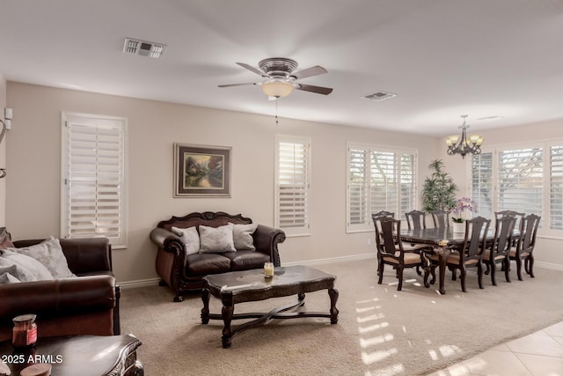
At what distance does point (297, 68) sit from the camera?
12.2 feet

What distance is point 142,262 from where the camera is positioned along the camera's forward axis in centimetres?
513

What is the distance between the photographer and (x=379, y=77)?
4.09m

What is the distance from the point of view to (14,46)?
10.8ft

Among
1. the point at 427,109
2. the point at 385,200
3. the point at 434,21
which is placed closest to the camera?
the point at 434,21

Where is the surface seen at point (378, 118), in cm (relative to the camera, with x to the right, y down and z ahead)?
(171, -122, 640)

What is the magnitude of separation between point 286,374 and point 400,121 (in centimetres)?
517

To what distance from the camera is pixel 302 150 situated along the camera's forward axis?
6.58m

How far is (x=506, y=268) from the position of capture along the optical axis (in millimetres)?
5492

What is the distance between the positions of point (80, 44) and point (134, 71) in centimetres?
74

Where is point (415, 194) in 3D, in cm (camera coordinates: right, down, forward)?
(298, 14, 809)

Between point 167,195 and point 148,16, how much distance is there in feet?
9.95

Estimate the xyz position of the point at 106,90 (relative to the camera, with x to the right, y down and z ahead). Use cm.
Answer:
(-226, -126, 469)

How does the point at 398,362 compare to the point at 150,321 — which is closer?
the point at 398,362

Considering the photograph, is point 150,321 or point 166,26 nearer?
point 166,26

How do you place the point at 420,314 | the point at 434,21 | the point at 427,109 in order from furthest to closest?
the point at 427,109 → the point at 420,314 → the point at 434,21

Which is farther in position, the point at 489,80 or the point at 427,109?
the point at 427,109

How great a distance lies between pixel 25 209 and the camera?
4.45m

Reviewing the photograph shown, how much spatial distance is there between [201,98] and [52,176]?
2150 mm

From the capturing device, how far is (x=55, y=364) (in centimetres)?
169

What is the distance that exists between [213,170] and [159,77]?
1.85 metres

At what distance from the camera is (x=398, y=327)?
11.9 ft

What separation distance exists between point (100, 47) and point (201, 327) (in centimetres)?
279
